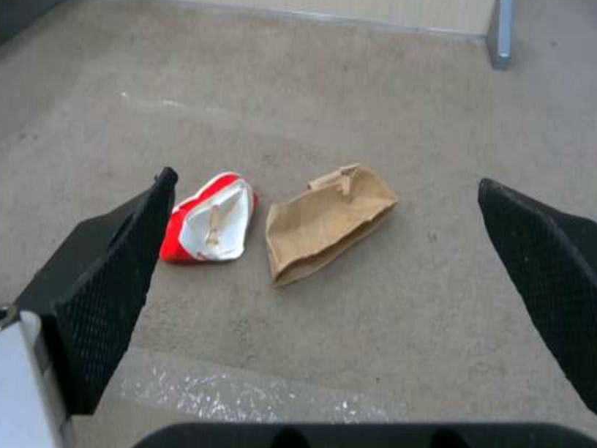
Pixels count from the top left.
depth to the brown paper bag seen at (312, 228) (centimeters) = 49.7
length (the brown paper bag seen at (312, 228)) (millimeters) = 193
